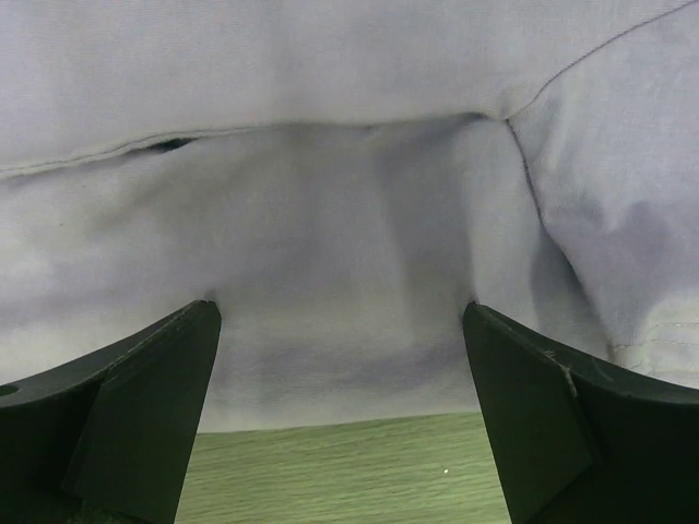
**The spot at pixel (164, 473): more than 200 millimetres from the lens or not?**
no

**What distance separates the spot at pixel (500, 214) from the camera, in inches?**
5.7 inches

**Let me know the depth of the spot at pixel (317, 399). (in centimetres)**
16.4 centimetres

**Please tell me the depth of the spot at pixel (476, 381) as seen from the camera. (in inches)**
5.5 inches

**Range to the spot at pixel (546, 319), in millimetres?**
147 millimetres

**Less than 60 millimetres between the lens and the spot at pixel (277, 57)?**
no

